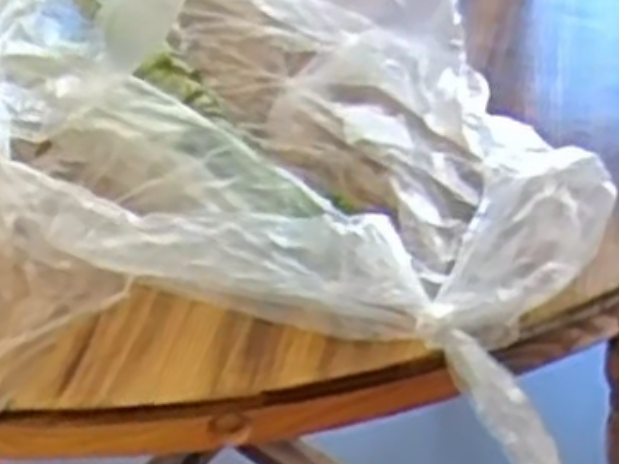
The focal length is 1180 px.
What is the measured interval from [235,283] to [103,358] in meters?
0.092

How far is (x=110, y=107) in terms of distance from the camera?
721 mm

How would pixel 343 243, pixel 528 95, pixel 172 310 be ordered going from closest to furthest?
pixel 343 243
pixel 172 310
pixel 528 95

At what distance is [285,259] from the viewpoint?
587 millimetres

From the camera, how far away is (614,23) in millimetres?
894

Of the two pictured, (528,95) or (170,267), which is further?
(528,95)

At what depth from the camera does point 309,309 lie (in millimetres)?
608

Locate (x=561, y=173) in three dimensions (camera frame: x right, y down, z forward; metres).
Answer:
(0.131, -0.031, 0.630)

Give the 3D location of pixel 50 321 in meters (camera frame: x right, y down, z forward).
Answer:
(-0.139, 0.048, 0.626)

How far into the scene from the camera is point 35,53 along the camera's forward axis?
30.54 inches

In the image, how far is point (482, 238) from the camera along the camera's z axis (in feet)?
1.962

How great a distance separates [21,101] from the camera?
0.713 metres

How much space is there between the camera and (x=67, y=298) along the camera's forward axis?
0.641m

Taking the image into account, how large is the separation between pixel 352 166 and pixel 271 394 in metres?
0.191

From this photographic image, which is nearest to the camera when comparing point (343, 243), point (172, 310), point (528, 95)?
point (343, 243)

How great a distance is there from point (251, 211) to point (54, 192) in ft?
0.357

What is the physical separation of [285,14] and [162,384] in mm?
367

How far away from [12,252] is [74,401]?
10.7 cm

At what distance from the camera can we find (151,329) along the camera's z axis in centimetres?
64.4

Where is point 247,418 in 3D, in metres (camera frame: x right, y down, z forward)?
(-0.032, 0.096, 0.610)

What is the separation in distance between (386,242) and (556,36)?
1.197 feet

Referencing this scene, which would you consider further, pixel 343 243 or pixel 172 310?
pixel 172 310
